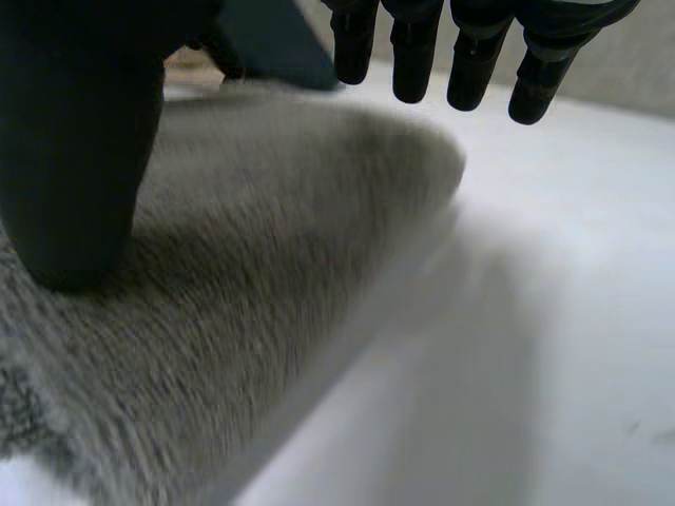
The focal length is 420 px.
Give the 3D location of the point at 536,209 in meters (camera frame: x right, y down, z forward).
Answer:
(0.126, -0.025, 0.258)

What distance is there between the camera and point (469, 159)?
0.325 metres

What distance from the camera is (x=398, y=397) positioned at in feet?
0.473

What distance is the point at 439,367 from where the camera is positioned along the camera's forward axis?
155mm

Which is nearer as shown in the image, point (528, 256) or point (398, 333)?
point (398, 333)

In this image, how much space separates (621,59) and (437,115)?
27.8 cm

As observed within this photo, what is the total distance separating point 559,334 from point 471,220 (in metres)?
0.092

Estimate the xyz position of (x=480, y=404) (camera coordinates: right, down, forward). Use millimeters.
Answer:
(50, 53, 142)

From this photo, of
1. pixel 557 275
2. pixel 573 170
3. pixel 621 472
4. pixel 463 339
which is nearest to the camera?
pixel 621 472

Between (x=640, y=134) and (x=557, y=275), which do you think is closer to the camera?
(x=557, y=275)

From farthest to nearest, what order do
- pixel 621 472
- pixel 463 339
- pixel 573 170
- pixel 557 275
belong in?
pixel 573 170, pixel 557 275, pixel 463 339, pixel 621 472

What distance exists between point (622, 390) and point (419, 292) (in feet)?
0.271

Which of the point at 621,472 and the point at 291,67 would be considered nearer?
the point at 621,472

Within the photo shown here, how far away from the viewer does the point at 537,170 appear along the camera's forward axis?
31.5cm

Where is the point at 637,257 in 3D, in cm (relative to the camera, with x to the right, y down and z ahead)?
(16.1, 0.4, 21.9)

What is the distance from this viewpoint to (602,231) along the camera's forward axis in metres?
0.240

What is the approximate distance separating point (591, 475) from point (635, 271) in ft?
0.427

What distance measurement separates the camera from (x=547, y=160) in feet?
1.099

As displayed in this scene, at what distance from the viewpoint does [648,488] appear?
11.7cm

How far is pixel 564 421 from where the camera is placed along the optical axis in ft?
0.439

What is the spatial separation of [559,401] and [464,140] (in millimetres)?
268

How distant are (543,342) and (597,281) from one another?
2.35 inches

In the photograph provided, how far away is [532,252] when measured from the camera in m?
0.217
